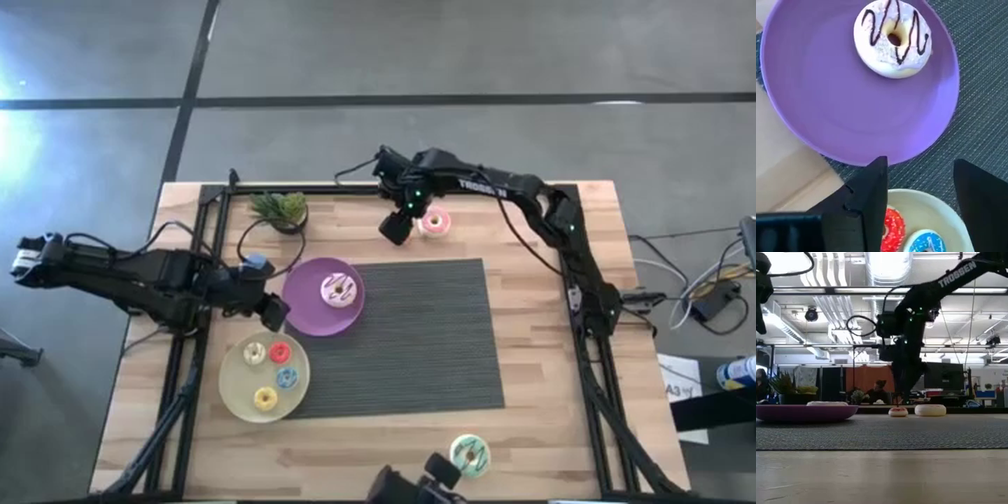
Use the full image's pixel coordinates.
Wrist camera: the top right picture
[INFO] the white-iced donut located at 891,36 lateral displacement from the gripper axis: 23 millimeters left.
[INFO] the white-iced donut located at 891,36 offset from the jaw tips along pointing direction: 156 millimeters.
